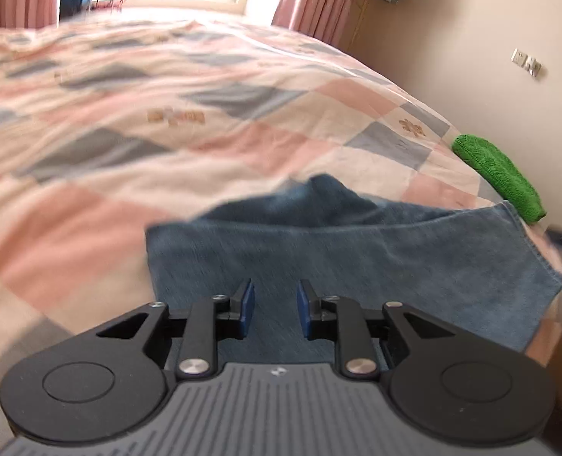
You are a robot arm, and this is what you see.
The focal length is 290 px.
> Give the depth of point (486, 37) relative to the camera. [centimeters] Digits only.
102.7
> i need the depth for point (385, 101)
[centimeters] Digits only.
55.6
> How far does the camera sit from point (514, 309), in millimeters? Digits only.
225
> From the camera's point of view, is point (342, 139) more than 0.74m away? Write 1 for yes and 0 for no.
0
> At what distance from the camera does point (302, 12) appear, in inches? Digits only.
57.5
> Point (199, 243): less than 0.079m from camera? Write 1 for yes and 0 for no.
0
